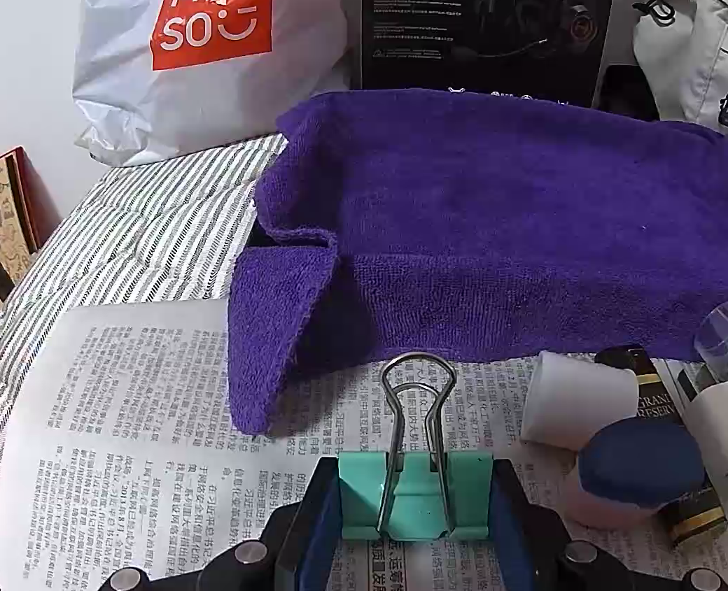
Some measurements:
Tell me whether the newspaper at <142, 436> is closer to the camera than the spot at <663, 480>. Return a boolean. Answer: false
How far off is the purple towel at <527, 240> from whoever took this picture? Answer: Its depth is about 19.5 centimeters.
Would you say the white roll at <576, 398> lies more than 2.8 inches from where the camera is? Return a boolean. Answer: true
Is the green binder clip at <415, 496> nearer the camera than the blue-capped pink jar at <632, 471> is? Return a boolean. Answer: false
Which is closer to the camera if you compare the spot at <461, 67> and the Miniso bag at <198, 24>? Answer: The nearer one is the Miniso bag at <198, 24>.
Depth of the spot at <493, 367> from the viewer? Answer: 14.7 centimeters or so.
